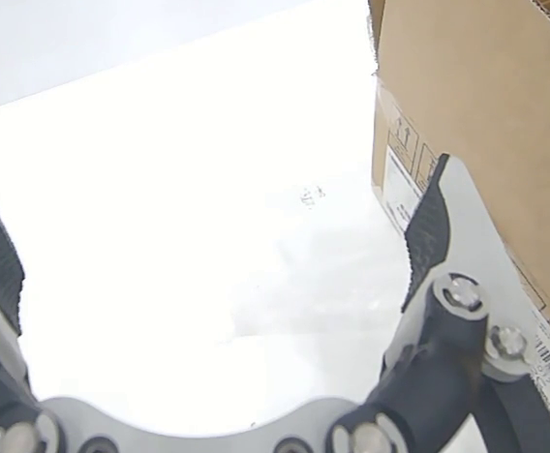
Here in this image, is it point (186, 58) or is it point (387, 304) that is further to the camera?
point (186, 58)

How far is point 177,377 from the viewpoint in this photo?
0.413 metres

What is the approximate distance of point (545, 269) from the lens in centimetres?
25.6

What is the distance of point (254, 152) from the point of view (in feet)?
1.644

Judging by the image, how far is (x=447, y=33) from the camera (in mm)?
238

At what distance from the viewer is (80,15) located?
161.0cm

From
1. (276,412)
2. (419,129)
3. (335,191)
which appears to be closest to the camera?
(419,129)

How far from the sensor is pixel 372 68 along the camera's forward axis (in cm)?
53.1

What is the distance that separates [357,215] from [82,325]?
281 mm

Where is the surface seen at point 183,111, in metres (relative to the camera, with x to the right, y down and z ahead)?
(-0.108, -0.136, 0.538)

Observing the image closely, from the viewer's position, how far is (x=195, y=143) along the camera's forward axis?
516 millimetres

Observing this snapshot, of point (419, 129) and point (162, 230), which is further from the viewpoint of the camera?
point (162, 230)

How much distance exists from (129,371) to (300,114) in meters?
0.312

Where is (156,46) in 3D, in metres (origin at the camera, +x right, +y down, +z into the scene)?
(-0.401, -0.611, 1.484)

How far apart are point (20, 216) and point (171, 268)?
20.1cm

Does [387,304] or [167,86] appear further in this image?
[167,86]

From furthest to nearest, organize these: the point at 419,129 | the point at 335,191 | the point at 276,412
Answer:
the point at 335,191, the point at 276,412, the point at 419,129

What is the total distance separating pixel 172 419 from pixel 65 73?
56.35 inches

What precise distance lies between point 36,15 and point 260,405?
6.068ft

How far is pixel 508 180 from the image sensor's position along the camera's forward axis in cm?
24.9

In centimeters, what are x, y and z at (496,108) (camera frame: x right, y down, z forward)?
(10.7, -5.7, 23.2)

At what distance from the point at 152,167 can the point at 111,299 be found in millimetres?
149

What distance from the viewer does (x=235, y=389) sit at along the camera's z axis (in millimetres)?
405
